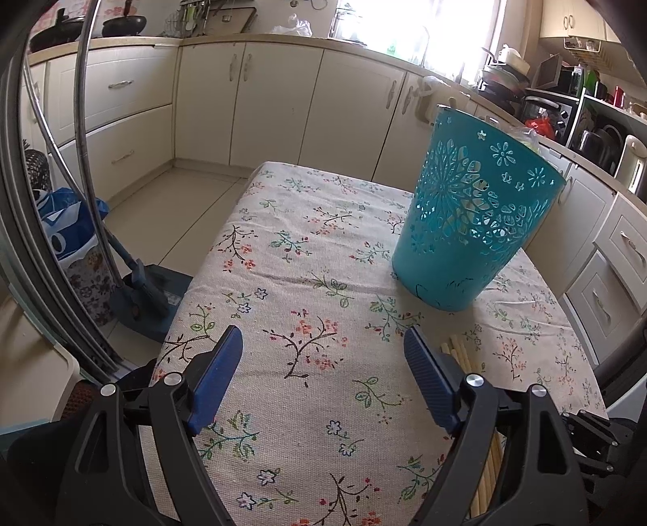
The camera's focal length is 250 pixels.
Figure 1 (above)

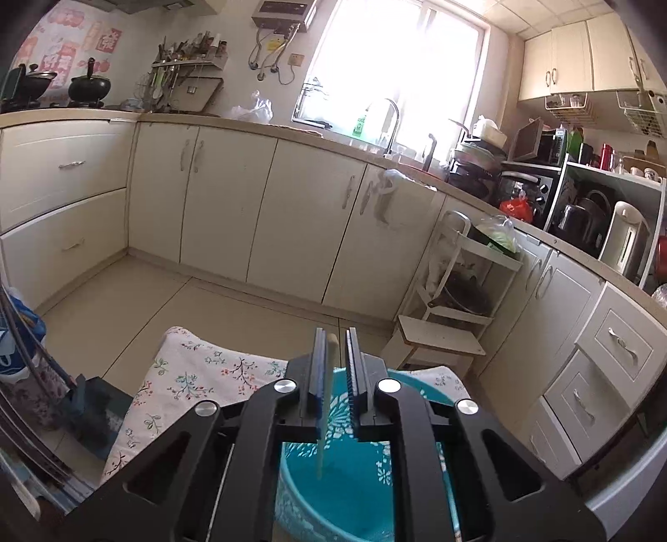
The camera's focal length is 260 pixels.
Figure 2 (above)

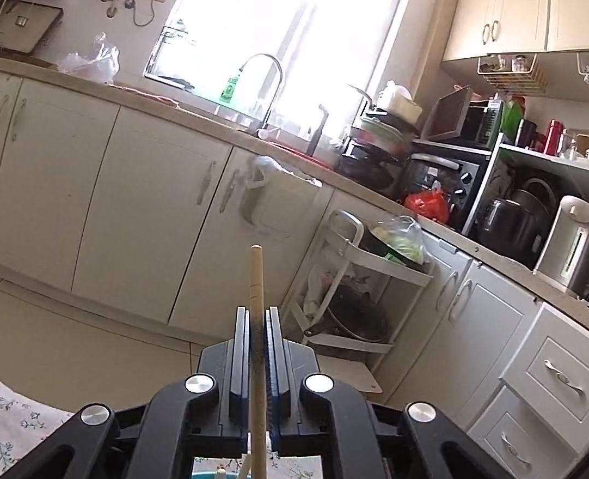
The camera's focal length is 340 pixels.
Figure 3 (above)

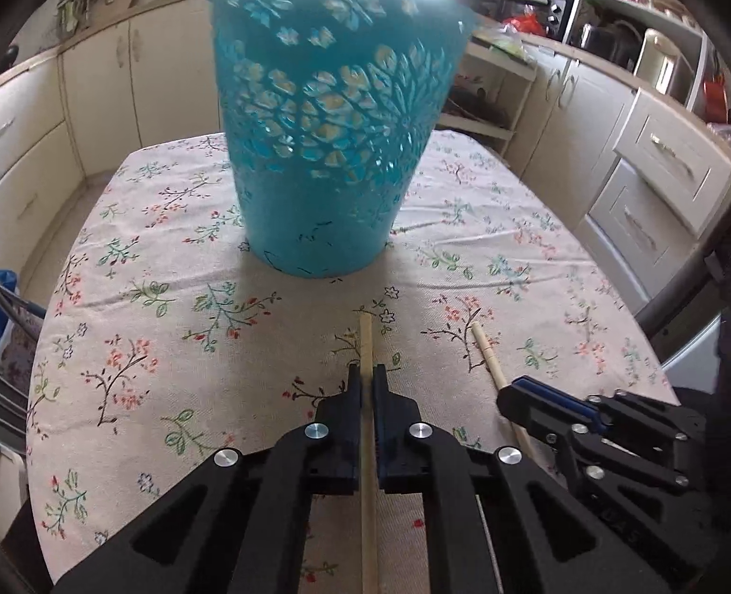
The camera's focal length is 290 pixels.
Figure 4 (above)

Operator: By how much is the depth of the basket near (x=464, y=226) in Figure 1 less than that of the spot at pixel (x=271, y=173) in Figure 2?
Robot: 803 mm
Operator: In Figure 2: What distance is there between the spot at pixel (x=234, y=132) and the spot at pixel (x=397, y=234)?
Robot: approximately 806 mm
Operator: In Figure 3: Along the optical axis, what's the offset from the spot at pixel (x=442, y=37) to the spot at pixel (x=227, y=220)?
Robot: approximately -492 mm
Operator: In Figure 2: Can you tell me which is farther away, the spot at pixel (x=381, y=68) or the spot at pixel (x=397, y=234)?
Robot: the spot at pixel (x=381, y=68)
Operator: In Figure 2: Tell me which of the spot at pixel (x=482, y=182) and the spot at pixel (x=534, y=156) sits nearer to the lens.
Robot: the spot at pixel (x=534, y=156)
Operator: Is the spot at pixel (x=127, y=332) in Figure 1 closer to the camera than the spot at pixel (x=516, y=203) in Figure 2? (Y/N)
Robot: Y
